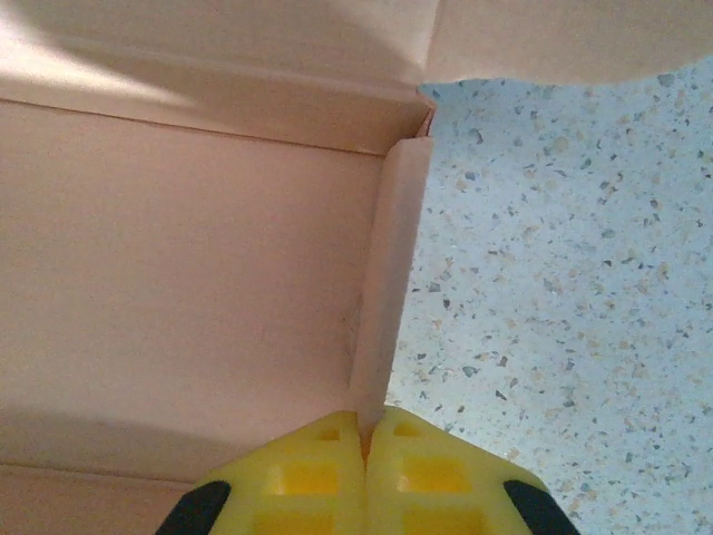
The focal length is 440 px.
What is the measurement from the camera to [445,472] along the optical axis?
0.232ft

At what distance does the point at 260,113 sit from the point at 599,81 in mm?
90

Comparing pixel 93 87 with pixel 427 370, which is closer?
pixel 93 87

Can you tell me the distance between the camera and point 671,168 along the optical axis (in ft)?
0.392

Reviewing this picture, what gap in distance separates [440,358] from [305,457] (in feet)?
0.206

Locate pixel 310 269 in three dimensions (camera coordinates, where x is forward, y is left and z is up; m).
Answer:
(0.117, 0.013, 0.001)

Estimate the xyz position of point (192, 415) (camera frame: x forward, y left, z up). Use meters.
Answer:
(0.121, 0.046, -0.040)

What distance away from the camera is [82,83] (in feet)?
0.337

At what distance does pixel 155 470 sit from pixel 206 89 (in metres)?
0.104

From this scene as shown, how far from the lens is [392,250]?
0.085 m

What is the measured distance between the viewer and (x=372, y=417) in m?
0.084

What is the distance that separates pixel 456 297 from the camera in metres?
0.122

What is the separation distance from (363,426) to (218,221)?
0.066m

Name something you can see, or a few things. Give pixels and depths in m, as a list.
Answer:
- thin upright wall (391,279): 0.086 m
- box floor (189,245): 0.115 m

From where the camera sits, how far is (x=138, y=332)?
118 millimetres

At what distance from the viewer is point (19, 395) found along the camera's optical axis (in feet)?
0.390
